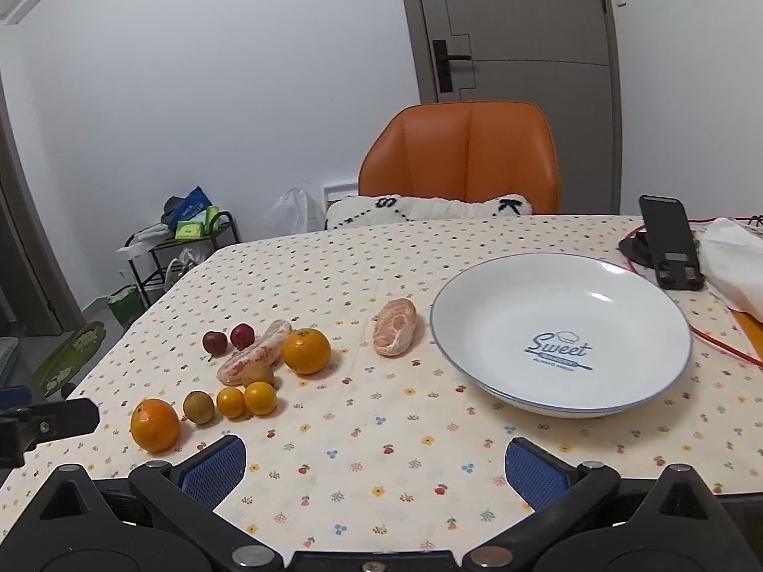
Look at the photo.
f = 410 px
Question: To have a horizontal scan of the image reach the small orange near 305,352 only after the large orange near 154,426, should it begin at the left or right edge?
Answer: Left.

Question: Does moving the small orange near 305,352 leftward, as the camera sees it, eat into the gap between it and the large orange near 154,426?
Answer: Yes.

